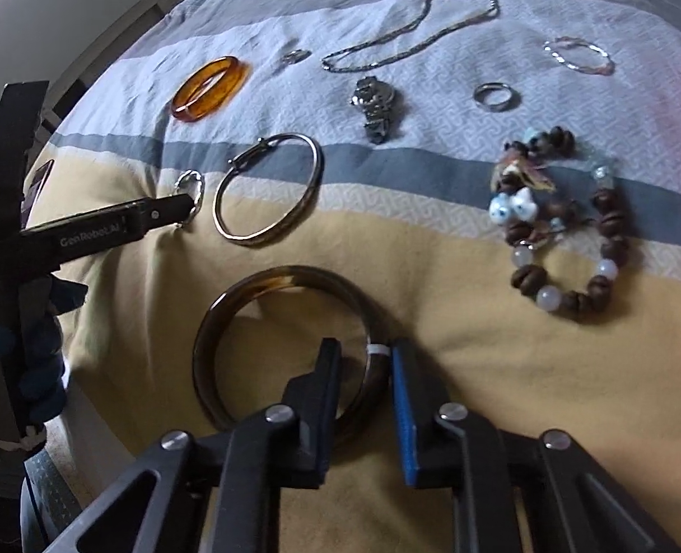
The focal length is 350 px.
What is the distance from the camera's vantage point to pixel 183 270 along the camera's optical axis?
0.17 metres

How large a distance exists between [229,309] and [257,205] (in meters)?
0.06

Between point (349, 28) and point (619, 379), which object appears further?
point (349, 28)

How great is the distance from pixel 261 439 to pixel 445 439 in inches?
1.64

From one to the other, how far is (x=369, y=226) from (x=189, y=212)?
114 millimetres

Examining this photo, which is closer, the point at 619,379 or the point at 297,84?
the point at 619,379

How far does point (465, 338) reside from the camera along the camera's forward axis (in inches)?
3.91

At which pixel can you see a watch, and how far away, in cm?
(378, 104), 16.0 cm

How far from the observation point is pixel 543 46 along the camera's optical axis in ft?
0.45

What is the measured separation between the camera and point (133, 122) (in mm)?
280

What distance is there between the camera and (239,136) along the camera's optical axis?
0.653 ft

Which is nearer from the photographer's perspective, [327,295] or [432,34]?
[327,295]

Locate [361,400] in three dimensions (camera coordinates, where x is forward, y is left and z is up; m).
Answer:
(0.103, -0.006, -0.039)

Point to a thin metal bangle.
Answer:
[270,186]

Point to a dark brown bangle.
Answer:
[231,308]

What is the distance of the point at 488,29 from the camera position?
0.513 feet

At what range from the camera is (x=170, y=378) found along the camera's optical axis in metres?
0.14

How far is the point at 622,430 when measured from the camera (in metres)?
0.07

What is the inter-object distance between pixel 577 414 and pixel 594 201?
0.07 metres

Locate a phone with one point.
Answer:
(35, 190)

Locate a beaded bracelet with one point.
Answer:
(566, 223)

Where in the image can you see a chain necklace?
(410,27)

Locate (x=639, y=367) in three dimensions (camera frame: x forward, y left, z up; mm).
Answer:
(71, -88, -29)
